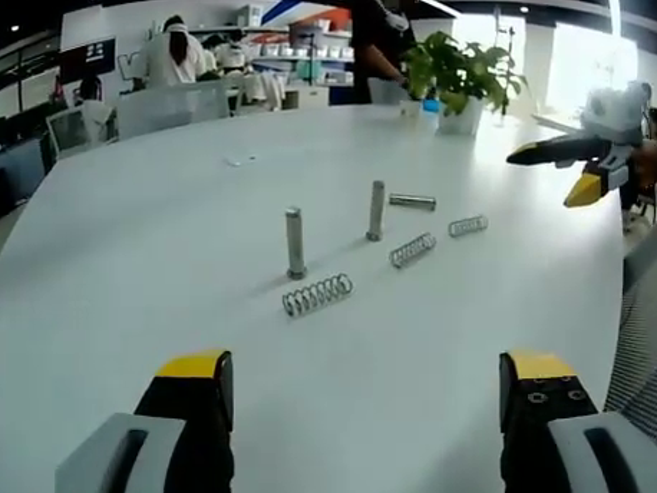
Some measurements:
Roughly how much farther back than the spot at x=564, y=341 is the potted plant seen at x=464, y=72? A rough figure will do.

45 cm

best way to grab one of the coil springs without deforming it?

grip lightly across its middle

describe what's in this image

A gripper with yellow-tipped fingers faces a white table holding metal pins, coil springs and a leafy potted plant, with another gripper at the right and people working in a lab-like room behind.

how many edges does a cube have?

A cube has 12 edges.

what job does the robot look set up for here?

probably handling or assembling small metal parts

